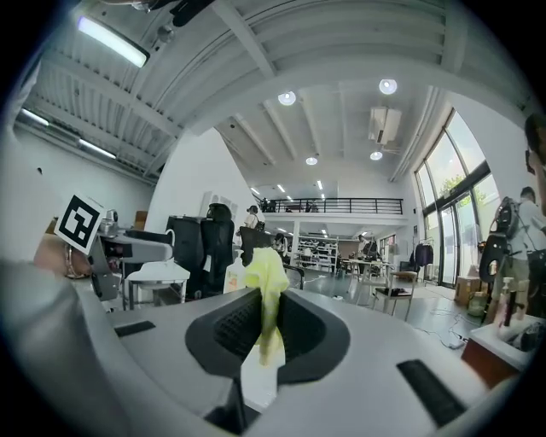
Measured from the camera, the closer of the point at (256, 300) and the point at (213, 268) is the point at (256, 300).
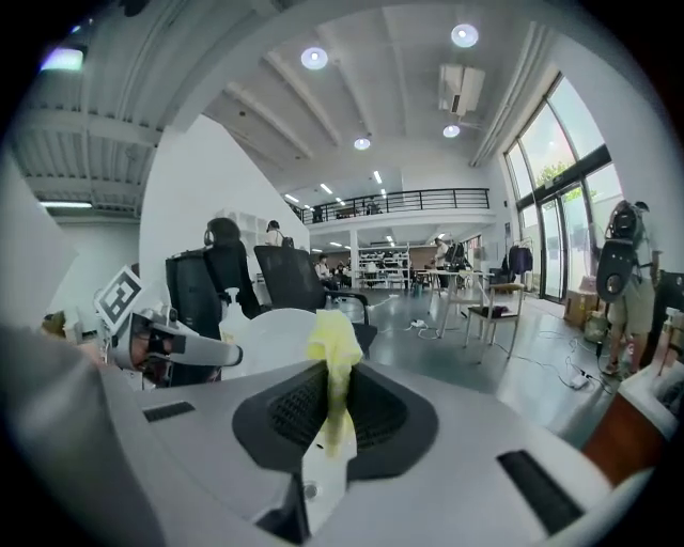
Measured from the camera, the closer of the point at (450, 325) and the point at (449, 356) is the point at (449, 356).
